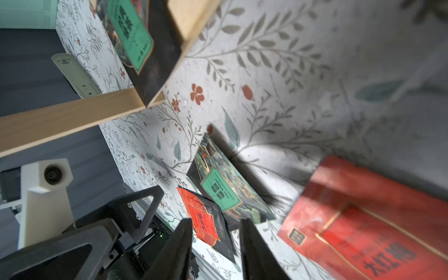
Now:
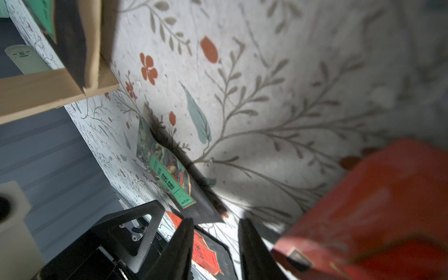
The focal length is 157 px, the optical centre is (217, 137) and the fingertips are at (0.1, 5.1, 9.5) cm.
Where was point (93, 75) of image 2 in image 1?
[156, 95]
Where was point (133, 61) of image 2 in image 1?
[185, 87]
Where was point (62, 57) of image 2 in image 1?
[136, 82]
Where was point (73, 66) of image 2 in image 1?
[147, 90]
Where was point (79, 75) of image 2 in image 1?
[149, 96]
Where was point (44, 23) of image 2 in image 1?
[133, 61]
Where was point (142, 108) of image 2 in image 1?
[183, 119]
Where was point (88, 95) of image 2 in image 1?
[146, 107]
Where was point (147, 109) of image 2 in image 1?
[188, 120]
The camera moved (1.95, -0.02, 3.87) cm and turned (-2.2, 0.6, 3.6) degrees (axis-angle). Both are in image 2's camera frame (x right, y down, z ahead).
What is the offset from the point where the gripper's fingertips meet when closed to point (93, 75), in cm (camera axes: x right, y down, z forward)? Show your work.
In image 1: (156, 95)
Lens distortion: small
With the camera's turn undone = (156, 95) rotated by (2.2, -0.6, -3.6) degrees = (151, 92)
Parallax in x = 151 - 93 = 58 px
Pixels from centre = 151 - 217 = -66 px
Depth = (focal length · move right - pixels from centre · move ahead) / parallax = (157 · 1.95 - (-66) · 3.87) / 58 = (306.15 - (-255.42)) / 58 = 561.57 / 58 = 9.7 cm
Right of the camera ≈ -7.6 cm
Down from the camera ≈ -3.5 cm
From the fingertips = (right, down, depth) - fingertips = (-7.6, -3.5, 9.7) - (0.1, 5.1, 9.5) = (-7.7, -8.6, 0.2) cm
Between the fingers? no
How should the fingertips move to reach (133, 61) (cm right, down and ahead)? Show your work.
In image 1: (185, 87)
Lens distortion: small
With the camera's turn undone = (185, 87) rotated by (2.2, -0.6, -3.6) degrees = (180, 82)
Parallax in x = 180 - 133 = 47 px
Pixels from centre = 180 - 217 = -37 px
Depth = (focal length · move right - pixels from centre · move ahead) / parallax = (157 · 1.95 - (-37) · 3.87) / 47 = (306.15 - (-143.19)) / 47 = 449.34 / 47 = 9.6 cm
Right of the camera ≈ -5.1 cm
Down from the camera ≈ -4.3 cm
From the fingertips = (right, down, depth) - fingertips = (-5.1, -4.3, 9.6) - (0.1, 5.1, 9.5) = (-5.2, -9.4, 0.1) cm
Between the fingers? no
